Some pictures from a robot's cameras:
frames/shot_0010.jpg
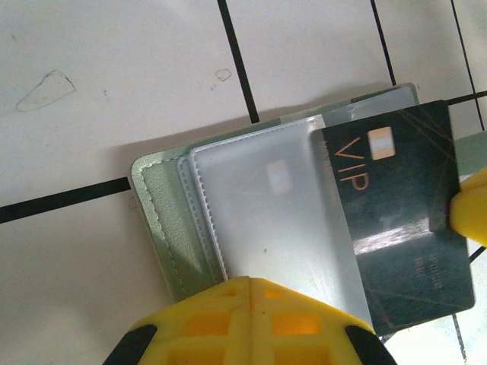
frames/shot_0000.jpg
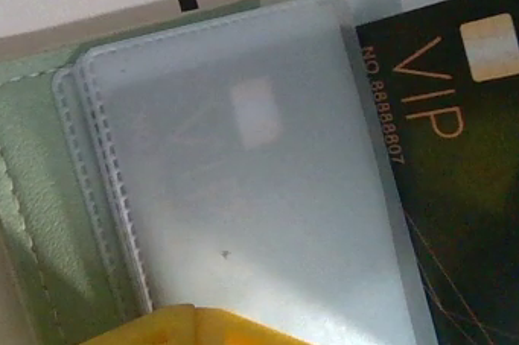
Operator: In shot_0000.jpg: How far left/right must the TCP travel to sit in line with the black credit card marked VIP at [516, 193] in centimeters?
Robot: Right by 5.5cm.
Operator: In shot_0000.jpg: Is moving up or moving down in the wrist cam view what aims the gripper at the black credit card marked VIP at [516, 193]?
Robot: Up.
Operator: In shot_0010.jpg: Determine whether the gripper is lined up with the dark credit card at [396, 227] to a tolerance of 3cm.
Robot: No.
